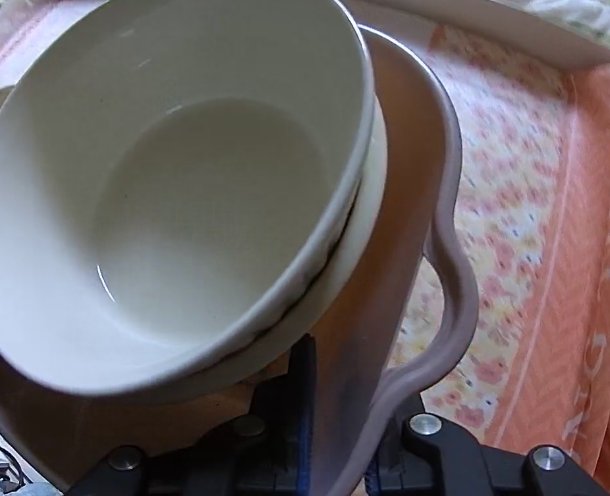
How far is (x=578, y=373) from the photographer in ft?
0.53

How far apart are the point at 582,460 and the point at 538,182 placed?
156 mm

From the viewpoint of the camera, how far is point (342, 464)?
0.07 m

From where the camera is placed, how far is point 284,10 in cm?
9.4

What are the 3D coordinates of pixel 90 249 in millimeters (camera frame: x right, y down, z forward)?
(-72, 1, 122)

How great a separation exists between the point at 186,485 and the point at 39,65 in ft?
0.40

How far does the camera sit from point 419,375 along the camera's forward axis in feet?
0.26

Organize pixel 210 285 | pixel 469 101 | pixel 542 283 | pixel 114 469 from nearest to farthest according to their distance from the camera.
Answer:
pixel 114 469 < pixel 210 285 < pixel 542 283 < pixel 469 101

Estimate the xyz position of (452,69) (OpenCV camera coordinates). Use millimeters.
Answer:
(100, -123, 245)

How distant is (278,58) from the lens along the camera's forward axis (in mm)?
107

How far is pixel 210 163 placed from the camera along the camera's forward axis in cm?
12.3

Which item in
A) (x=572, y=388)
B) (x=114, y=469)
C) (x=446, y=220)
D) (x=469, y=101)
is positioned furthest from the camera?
(x=469, y=101)

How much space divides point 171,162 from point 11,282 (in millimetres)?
65

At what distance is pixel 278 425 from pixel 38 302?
0.07 m

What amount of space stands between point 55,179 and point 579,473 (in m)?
0.16

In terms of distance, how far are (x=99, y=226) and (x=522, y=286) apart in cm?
19.3

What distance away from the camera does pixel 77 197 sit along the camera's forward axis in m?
0.12

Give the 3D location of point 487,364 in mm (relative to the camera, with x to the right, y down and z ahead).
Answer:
(86, 56, 173)

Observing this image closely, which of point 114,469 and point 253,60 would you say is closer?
point 114,469

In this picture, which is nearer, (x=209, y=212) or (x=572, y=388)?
(x=209, y=212)

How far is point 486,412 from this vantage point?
16.4 centimetres

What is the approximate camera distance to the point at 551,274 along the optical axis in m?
0.18

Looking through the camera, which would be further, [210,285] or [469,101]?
[469,101]
